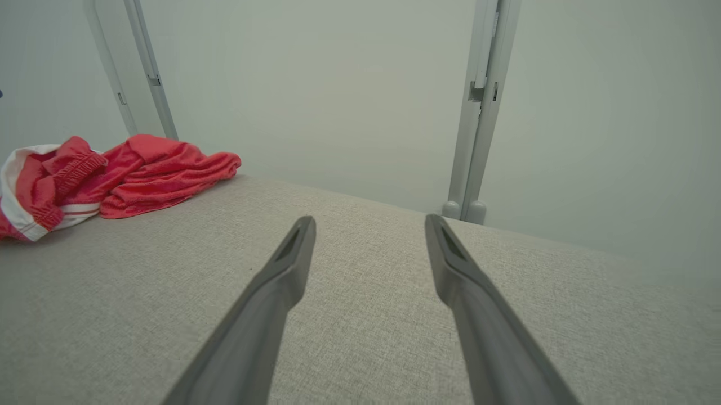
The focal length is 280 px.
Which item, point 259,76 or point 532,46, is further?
point 259,76

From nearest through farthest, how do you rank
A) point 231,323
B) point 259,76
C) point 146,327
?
point 231,323
point 146,327
point 259,76

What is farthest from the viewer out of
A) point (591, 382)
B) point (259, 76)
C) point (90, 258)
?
point (259, 76)

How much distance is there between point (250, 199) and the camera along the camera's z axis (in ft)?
1.22

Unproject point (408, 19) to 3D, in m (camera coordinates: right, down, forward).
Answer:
(0.092, -0.343, 0.511)

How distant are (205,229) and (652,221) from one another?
748 millimetres

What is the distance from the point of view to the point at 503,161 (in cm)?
56.5

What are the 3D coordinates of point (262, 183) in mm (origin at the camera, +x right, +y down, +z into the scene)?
(-153, -29, 432)

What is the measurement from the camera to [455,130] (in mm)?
564

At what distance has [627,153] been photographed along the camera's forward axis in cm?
47.0

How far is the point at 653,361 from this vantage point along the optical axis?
168 millimetres

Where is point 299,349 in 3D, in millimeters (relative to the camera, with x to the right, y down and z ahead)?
(-39, 96, 178)

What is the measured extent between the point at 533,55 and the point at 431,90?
0.593ft

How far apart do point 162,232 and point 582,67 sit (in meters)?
0.66

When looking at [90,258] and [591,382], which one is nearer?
[591,382]

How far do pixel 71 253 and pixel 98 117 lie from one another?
0.72 metres

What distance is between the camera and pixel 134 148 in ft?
1.15

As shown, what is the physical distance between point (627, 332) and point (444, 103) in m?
0.46

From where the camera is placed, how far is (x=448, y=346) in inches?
7.06

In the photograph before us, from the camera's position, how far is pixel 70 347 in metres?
0.18

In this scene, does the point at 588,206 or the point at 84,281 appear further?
the point at 588,206

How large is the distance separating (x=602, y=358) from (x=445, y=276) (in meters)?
0.18

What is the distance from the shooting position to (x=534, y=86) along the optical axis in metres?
0.49
